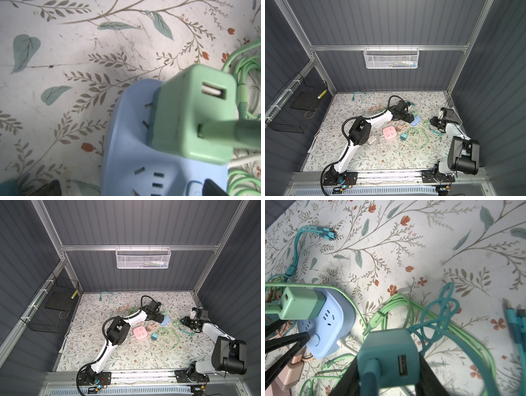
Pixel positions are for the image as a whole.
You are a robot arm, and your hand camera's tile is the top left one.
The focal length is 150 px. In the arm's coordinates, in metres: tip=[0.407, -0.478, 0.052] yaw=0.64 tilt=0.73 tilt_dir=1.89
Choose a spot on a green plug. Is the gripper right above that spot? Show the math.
Green plug: at (191, 113)
Where the gripper would land: (129, 188)
Error right in the image ≈ 0.014 m
Error up in the image ≈ 0.038 m
Image right, in the arm's axes = (cos(yaw), sin(yaw)) = (cos(0.64), sin(0.64)) = (0.802, 0.597)
Image up, in the arm's axes = (-sin(yaw), cos(yaw)) = (-0.597, 0.802)
Move = error right × image right + error up × image up = 0.014 × (0.802, 0.597) + 0.038 × (-0.597, 0.802) = (-0.011, 0.039) m
Goal = tip + move = (0.407, -0.478) + (-0.011, 0.039) = (0.396, -0.439) m
Length of the move = √((-0.011)² + 0.039²) = 0.041 m
Lined up (within 0.02 m)? 0.041 ≥ 0.02, so no
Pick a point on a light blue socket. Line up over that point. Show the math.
Light blue socket: at (159, 177)
Where the gripper would land: (129, 188)
Error right in the image ≈ 0.021 m
Error up in the image ≈ 0.005 m
Image right, in the arm's axes = (cos(yaw), sin(yaw)) = (cos(0.64), sin(0.64)) = (0.802, 0.597)
Image up, in the arm's axes = (-sin(yaw), cos(yaw)) = (-0.597, 0.802)
Move = error right × image right + error up × image up = 0.021 × (0.802, 0.597) + 0.005 × (-0.597, 0.802) = (0.014, 0.017) m
Goal = tip + move = (0.407, -0.478) + (0.014, 0.017) = (0.421, -0.461) m
Length of the move = √(0.014² + 0.017²) = 0.022 m
Lined up to begin with (within 0.02 m)? 0.022 ≥ 0.02, so no
